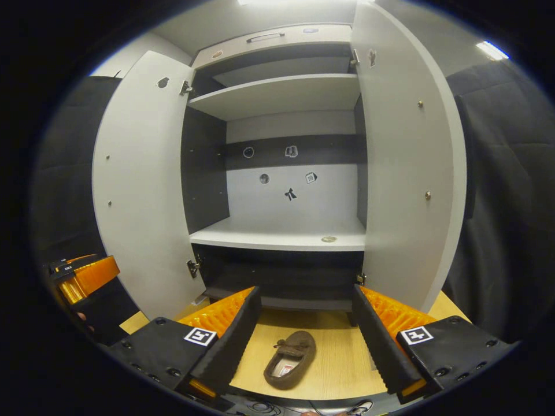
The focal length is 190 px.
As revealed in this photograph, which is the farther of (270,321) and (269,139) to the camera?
(269,139)

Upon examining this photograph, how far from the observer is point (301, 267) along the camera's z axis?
2.106ft

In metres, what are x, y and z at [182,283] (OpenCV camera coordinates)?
(-0.271, 0.227, 0.420)

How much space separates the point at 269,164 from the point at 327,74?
416 millimetres

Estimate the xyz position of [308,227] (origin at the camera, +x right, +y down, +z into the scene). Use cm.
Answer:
(8.8, 6.5, 52.3)

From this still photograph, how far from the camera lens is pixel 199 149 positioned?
1.746 feet

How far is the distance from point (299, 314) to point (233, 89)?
80.0 cm

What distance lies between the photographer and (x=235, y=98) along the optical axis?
17.74 inches

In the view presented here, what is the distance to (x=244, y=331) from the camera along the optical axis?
0.093 m

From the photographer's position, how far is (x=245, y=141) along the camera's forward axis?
0.670m

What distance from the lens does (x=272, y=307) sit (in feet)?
1.437

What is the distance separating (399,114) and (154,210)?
49.0 cm

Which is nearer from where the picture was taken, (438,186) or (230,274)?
(438,186)

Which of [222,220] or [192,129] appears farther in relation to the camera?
[222,220]

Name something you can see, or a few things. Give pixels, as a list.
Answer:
- floor (340, 357)

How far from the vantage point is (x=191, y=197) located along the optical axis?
1.680ft

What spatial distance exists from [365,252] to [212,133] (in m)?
0.643

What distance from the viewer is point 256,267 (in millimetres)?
664
